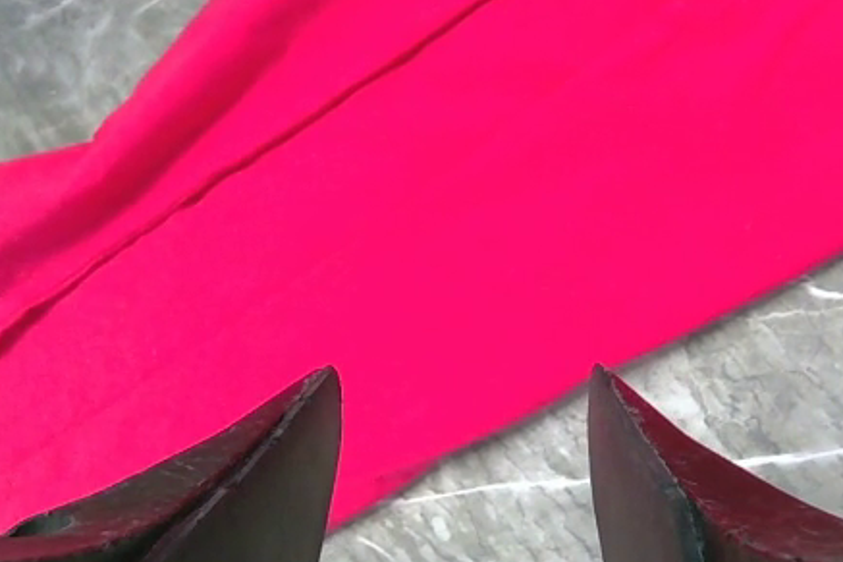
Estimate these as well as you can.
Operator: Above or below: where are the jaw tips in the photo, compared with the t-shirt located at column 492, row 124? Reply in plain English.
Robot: In the photo, the jaw tips are below the t-shirt located at column 492, row 124.
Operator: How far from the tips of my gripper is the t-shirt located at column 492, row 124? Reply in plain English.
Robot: Distance from the claw tips to the t-shirt located at column 492, row 124 is estimated at 16.0 centimetres.
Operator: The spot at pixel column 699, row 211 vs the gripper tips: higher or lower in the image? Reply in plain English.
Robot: The spot at pixel column 699, row 211 is higher in the image.
